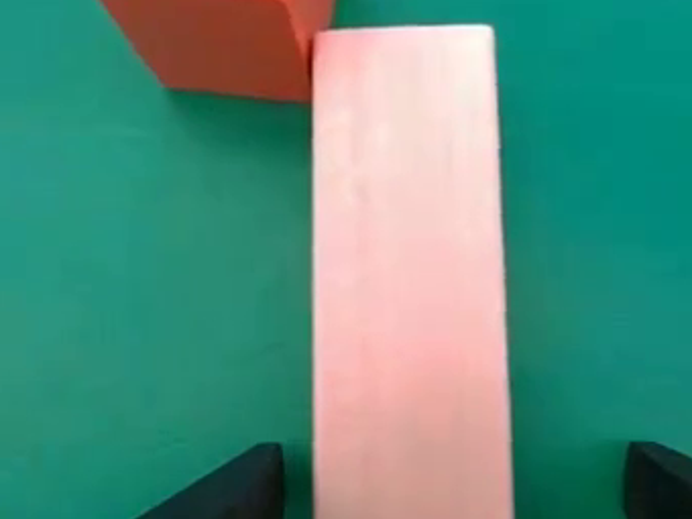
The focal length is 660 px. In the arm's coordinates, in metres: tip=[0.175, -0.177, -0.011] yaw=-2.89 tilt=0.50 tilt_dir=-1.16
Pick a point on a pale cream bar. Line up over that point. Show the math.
Pale cream bar: pixel (410, 334)
Going straight down, the gripper lands at: (452, 468)
Gap right in the image ≈ -0.005 m
Gap up in the image ≈ 0.019 m
Image right, in the arm's axes = (cos(yaw), sin(yaw)) = (cos(-2.89), sin(-2.89)) = (-0.969, -0.249)
Image up, in the arm's axes = (-sin(yaw), cos(yaw)) = (0.249, -0.969)
Move = gap right × image right + gap up × image up = -0.005 × (-0.969, -0.249) + 0.019 × (0.249, -0.969) = (0.010, -0.017) m
New position = tip + move = (0.175, -0.177) + (0.010, -0.017) = (0.185, -0.194) m
Distance to move = √(0.010² + (-0.017)²) = 0.01972 m
Lined up before the move (within 0.02 m)? 0.01972 < 0.02, so yes
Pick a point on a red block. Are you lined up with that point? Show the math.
Red block: pixel (222, 33)
Going straight down, the gripper lands at: (452, 468)
Gap right in the image ≈ -0.035 m
Gap up in the image ≈ 0.066 m
Image right, in the arm's axes = (cos(yaw), sin(yaw)) = (cos(-2.89), sin(-2.89)) = (-0.969, -0.249)
Image up, in the arm's axes = (-sin(yaw), cos(yaw)) = (0.249, -0.969)
Move = gap right × image right + gap up × image up = -0.035 × (-0.969, -0.249) + 0.066 × (0.249, -0.969) = (0.050, -0.055) m
New position = tip + move = (0.175, -0.177) + (0.050, -0.055) = (0.225, -0.232) m
Distance to move = √(0.050² + (-0.055)²) = 0.074 m
Lined up (within 0.02 m)? 0.074 ≥ 0.02, so no
